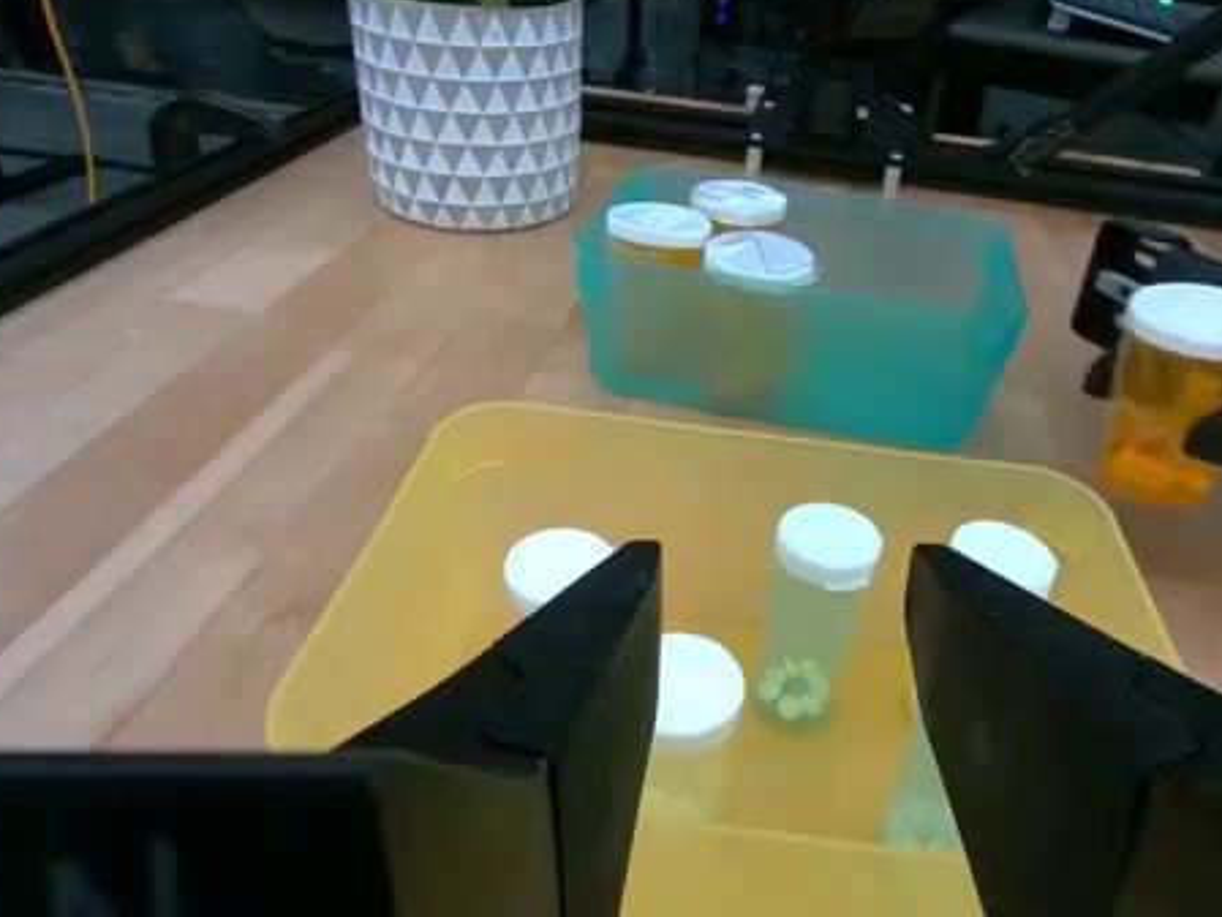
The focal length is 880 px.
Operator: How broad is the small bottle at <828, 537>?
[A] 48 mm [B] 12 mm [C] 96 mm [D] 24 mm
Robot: D
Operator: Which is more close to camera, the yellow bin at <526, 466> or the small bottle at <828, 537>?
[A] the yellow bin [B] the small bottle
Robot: B
